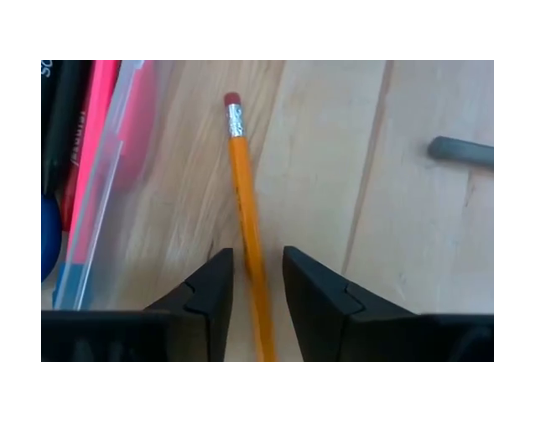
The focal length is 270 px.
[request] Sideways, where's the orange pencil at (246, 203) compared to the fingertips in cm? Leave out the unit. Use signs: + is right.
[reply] -0.6
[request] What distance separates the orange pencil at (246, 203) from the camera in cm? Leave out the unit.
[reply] 10.6
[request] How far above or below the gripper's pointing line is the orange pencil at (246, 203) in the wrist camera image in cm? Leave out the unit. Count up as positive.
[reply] 2.3
